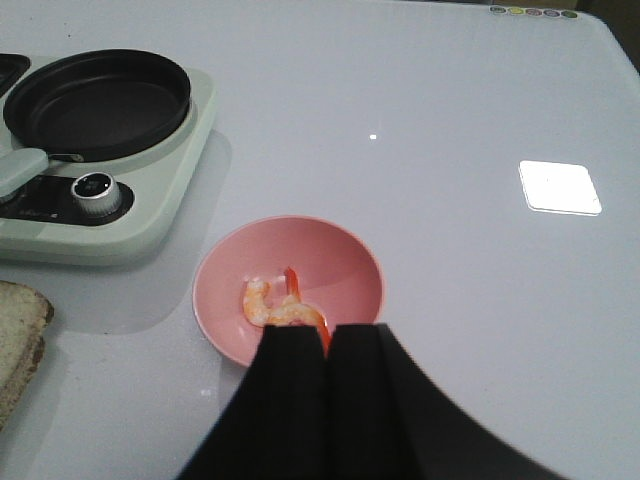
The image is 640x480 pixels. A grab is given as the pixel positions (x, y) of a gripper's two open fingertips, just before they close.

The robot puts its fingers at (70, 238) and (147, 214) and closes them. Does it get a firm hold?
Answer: No

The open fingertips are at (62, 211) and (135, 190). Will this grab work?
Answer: Yes

